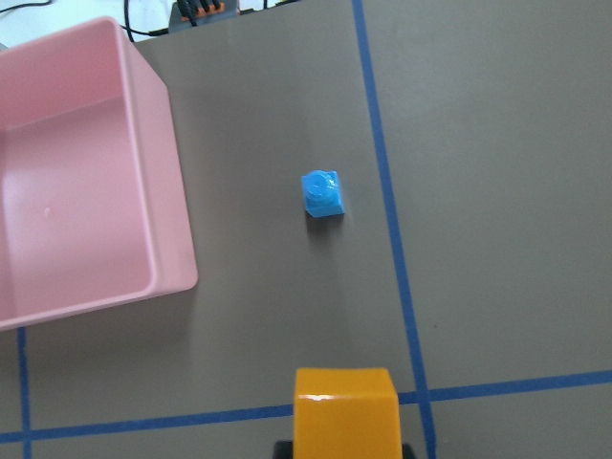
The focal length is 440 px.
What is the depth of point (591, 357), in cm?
36.4
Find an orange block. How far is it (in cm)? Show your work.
Position in the image: (345, 408)
Opposite edges: (295, 413), (398, 413)
Span in the image = 398 - 295 = 103 px
Physical span ≈ 3.3 cm
Depth = focal length * physical span / span in the image = 440 * 3.3 / 103 = 14.1 cm
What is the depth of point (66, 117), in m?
0.487
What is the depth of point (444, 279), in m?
0.393
